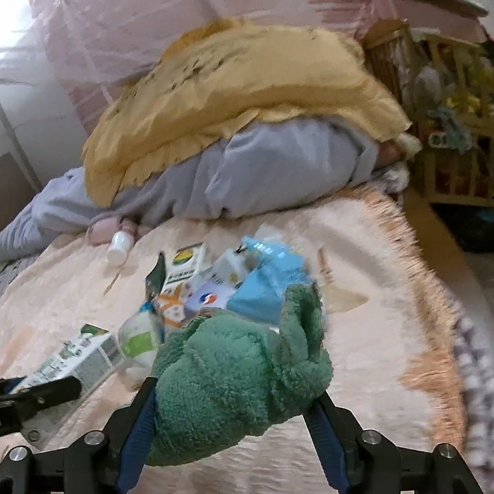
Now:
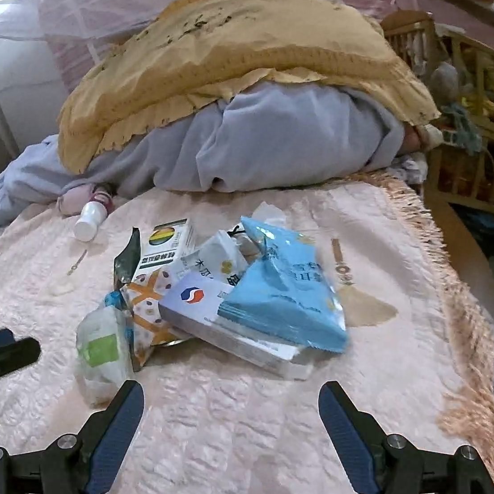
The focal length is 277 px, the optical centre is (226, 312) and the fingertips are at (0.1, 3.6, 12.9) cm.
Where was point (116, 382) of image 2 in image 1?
[149, 368]
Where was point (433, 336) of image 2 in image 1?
[399, 315]
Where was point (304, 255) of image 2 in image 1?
[294, 263]
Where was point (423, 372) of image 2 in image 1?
[389, 342]
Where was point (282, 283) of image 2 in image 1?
[272, 283]
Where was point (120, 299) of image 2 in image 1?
[152, 308]
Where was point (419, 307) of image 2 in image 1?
[388, 294]
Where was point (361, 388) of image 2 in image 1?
[336, 357]
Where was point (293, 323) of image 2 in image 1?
[281, 311]
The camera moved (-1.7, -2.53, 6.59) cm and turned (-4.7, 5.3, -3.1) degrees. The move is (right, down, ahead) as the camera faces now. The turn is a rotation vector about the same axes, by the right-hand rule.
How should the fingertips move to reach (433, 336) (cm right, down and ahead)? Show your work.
In image 1: (399, 315)
Lens distortion: too large to triangulate
Depth ≈ 16.1 cm
Right of the camera ≈ 15.2 cm
Down from the camera ≈ 1.8 cm
From the fingertips = (right, down, depth) − fingertips = (15.2, 1.8, 16.1) − (0.1, 3.6, 12.9) = (15.1, -1.8, 3.2) cm
Between the fingers? no
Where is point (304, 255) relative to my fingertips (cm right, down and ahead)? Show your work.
In image 1: (294, 263)
Lens distortion: small
Without the rotation = (294, 263) rotated by (4.7, -5.3, 3.1) degrees = (271, 243)
Shift in x = 271 − 304 = -33 px
Pixels from centre = 271 − 226 = 45 px
Depth = (focal length × move right − pixels from centre × move ahead) / shift = (277 × (-1.7) − 45 × 6.59) / (-33) = (-470.9 − 296.55) / (-33) = -767.45 / (-33) = 23.3 cm
Right of the camera ≈ 6.8 cm
Down from the camera ≈ -5.1 cm
From the fingertips = (right, down, depth) − fingertips = (6.8, -5.1, 23.3) − (0.1, 3.6, 12.9) = (6.7, -8.7, 10.4) cm
Between the fingers? no
